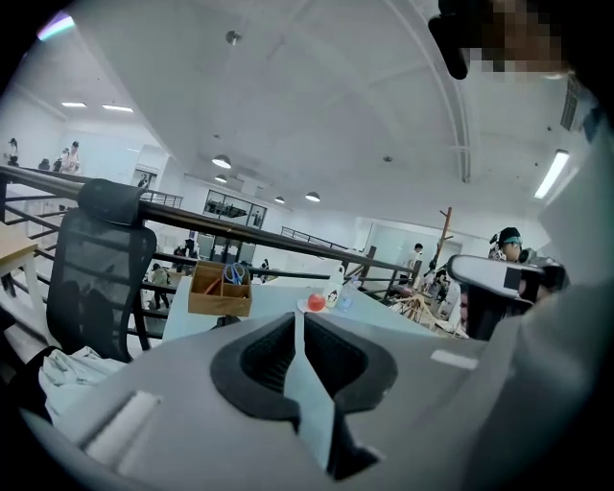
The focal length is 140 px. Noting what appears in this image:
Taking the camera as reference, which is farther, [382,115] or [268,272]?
[382,115]

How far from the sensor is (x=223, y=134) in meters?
3.621

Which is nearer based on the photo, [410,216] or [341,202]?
[410,216]

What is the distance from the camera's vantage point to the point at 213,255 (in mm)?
7438

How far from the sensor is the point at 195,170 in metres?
4.967

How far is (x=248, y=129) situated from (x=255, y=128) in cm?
23.8

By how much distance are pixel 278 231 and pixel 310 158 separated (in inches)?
147.89

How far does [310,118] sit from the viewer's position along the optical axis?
2.682m

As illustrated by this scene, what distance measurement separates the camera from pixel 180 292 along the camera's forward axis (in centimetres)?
41.3

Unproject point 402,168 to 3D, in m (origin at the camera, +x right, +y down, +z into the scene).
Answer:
(2.745, -2.007, 3.247)

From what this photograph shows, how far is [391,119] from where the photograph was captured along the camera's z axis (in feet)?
6.434

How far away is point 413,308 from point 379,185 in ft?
13.039

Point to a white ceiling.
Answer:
(317, 87)

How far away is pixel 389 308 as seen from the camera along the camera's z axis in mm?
909

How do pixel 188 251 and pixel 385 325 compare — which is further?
pixel 188 251

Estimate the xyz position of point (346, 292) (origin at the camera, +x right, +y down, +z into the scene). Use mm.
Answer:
(227, 262, 694)

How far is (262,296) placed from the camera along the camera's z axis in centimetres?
61.7

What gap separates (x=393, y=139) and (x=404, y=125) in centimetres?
48.6
